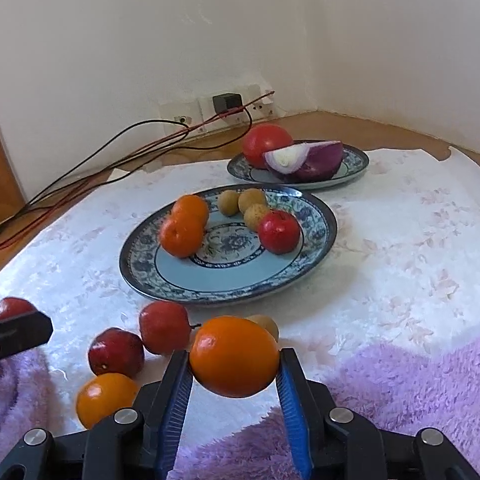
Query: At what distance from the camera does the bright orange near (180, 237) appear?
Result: 23 centimetres
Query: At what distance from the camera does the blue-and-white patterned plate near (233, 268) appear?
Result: 22 centimetres
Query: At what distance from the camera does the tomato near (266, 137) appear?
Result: 35 centimetres
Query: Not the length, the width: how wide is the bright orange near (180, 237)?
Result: 4 centimetres
